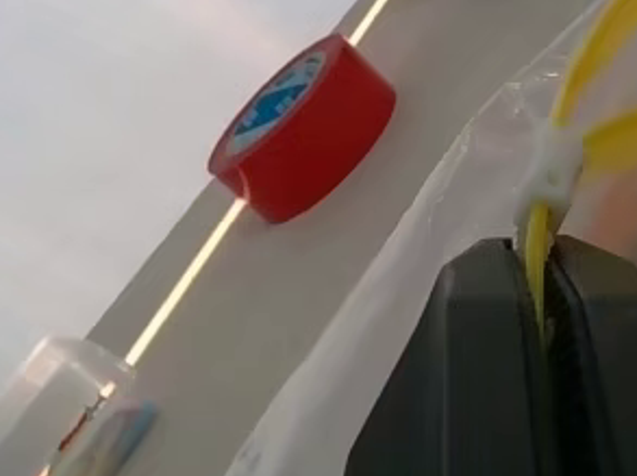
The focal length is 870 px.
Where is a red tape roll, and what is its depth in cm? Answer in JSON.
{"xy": [305, 131], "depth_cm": 46.8}
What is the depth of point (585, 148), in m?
0.108
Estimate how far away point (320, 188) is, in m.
0.476
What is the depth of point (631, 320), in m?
0.074
